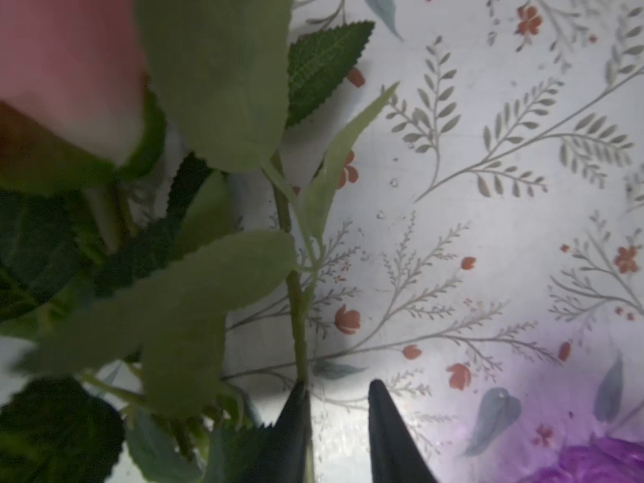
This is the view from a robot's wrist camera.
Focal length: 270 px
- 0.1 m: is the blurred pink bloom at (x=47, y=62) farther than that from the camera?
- no
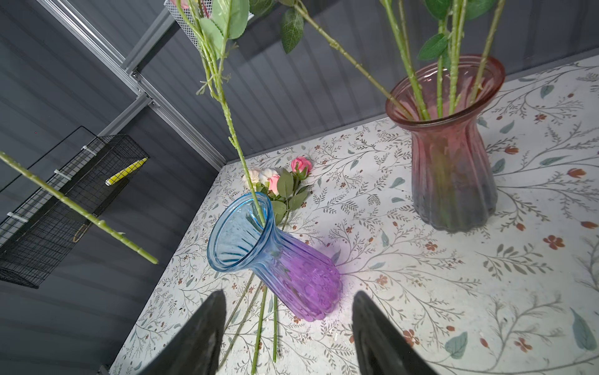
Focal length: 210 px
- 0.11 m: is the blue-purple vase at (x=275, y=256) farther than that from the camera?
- yes
